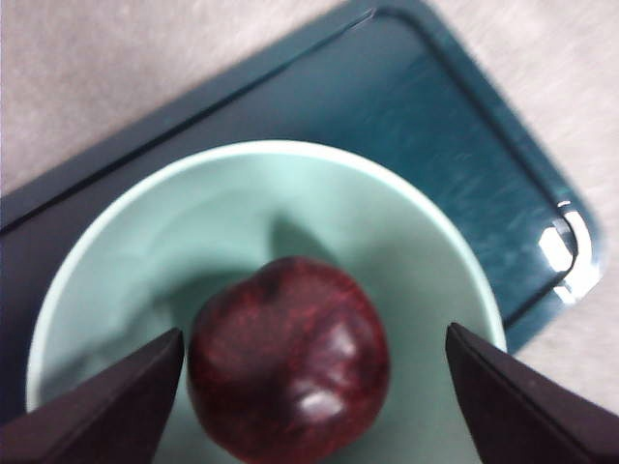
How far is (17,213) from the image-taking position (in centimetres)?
15.9

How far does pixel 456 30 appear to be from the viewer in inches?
8.34

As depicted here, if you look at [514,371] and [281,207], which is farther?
[281,207]

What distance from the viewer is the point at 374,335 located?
122mm

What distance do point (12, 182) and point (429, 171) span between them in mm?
166

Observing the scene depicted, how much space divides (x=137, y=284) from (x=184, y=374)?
36 mm

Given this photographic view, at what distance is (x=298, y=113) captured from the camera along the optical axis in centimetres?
18.7

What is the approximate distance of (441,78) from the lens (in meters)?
0.202

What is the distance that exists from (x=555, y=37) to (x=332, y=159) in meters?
0.166

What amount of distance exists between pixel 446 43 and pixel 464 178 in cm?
6.3

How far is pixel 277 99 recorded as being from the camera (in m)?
0.187

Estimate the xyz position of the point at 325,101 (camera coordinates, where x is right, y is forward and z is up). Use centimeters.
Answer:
(0.4, 19.0, 5.7)

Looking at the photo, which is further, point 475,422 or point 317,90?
point 317,90

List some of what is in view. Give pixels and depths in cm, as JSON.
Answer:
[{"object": "plum", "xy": [288, 358], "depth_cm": 11.1}]

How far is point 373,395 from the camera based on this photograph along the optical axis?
0.117m

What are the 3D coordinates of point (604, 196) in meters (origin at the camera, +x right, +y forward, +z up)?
(0.136, 0.208, 0.017)

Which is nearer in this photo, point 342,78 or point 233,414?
point 233,414

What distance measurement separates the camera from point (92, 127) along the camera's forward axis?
17.4cm
